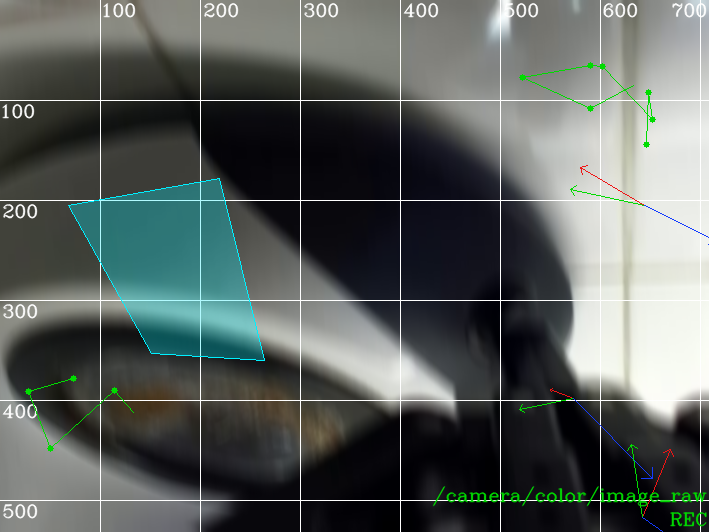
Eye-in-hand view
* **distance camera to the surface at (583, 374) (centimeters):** 26
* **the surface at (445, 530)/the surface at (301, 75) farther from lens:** surface at (301, 75)
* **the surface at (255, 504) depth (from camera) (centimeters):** 10
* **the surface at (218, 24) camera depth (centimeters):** 16
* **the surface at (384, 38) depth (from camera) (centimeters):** 16
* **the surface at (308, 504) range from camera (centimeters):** 10
